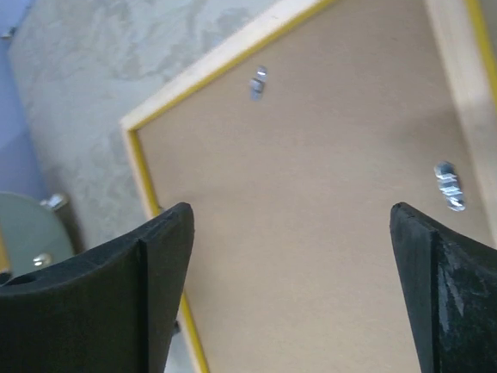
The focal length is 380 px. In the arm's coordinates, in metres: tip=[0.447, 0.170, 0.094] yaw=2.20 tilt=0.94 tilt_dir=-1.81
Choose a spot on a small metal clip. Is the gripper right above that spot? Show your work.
Small metal clip: at (449, 185)
Spot straight below the gripper: (389, 174)
Gap right in the picture ~ 0.034 m
Gap up in the picture ~ -0.001 m
Picture right, in the arm's axes = (cos(yaw), sin(yaw)) = (cos(2.20), sin(2.20)) = (-0.589, 0.808)
Picture up, in the arm's axes = (-sin(yaw), cos(yaw)) = (-0.808, -0.589)
Move = gap right * picture right + gap up * picture up = 0.034 * (-0.589, 0.808) + (-0.001) * (-0.808, -0.589) = (-0.019, 0.028) m
New position = tip + move = (0.447, 0.170) + (-0.019, 0.028) = (0.428, 0.198) m
Distance to move = sqrt((-0.019)**2 + 0.028**2) = 0.034 m
Lined up (within 0.02 m)? 0.034 >= 0.02, so no
